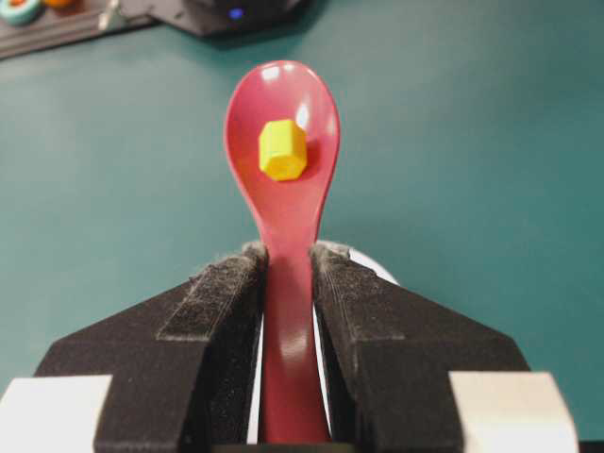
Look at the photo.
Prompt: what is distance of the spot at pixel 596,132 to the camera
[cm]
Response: 50.4 cm

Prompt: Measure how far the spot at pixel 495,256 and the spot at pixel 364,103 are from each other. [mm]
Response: 189 mm

